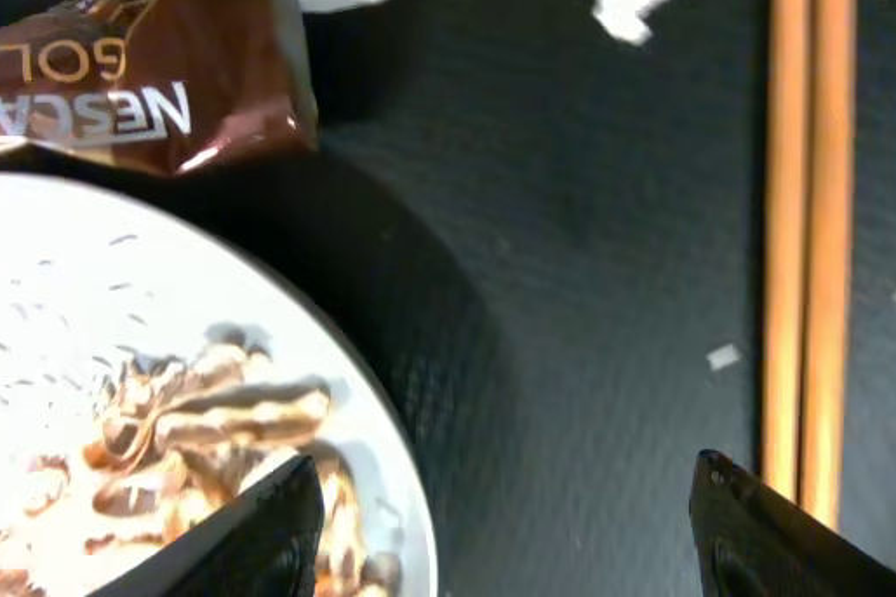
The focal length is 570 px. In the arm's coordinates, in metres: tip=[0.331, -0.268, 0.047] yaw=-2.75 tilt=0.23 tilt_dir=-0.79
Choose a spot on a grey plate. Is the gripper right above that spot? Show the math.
Grey plate: pixel (58, 319)
Going straight down, the gripper lands at: (525, 370)
Gap right in the image ≈ -0.128 m
Gap up in the image ≈ 0.009 m
Image right, in the arm's axes = (cos(yaw), sin(yaw)) = (cos(-2.75), sin(-2.75)) = (-0.924, -0.382)
Image up, in the arm's axes = (-sin(yaw), cos(yaw)) = (0.382, -0.924)
Move = gap right * image right + gap up * image up = -0.128 * (-0.924, -0.382) + 0.009 * (0.382, -0.924) = (0.122, 0.041) m
New position = tip + move = (0.331, -0.268) + (0.122, 0.041) = (0.453, -0.227) m
Length of the move = sqrt(0.122^2 + 0.041^2) = 0.129 m
Lined up (within 0.02 m)? 0.129 >= 0.02, so no
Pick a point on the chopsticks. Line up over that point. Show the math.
Chopsticks: pixel (809, 232)
Going straight down, the gripper lands at: (525, 370)
Gap right in the image ≈ 0.064 m
Gap up in the image ≈ 0.037 m
Image right, in the arm's axes = (cos(yaw), sin(yaw)) = (cos(-2.75), sin(-2.75)) = (-0.924, -0.382)
Image up, in the arm's axes = (-sin(yaw), cos(yaw)) = (0.382, -0.924)
Move = gap right * image right + gap up * image up = 0.064 * (-0.924, -0.382) + 0.037 * (0.382, -0.924) = (-0.045, -0.059) m
New position = tip + move = (0.331, -0.268) + (-0.045, -0.059) = (0.286, -0.327) m
Length of the move = sqrt((-0.045)^2 + (-0.059)^2) = 0.074 m
Lined up to begin with (within 0.02 m)? 0.074 >= 0.02, so no
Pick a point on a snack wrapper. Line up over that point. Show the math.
Snack wrapper: pixel (110, 100)
Going straight down, the gripper lands at: (525, 370)
Gap right in the image ≈ -0.083 m
Gap up in the image ≈ 0.064 m
Image right, in the arm's axes = (cos(yaw), sin(yaw)) = (cos(-2.75), sin(-2.75)) = (-0.924, -0.382)
Image up, in the arm's axes = (-sin(yaw), cos(yaw)) = (0.382, -0.924)
Move = gap right * image right + gap up * image up = -0.083 * (-0.924, -0.382) + 0.064 * (0.382, -0.924) = (0.101, -0.027) m
New position = tip + move = (0.331, -0.268) + (0.101, -0.027) = (0.432, -0.295) m
Length of the move = sqrt(0.101^2 + (-0.027)^2) = 0.105 m
Lined up to begin with (within 0.02 m)? 0.105 >= 0.02, so no
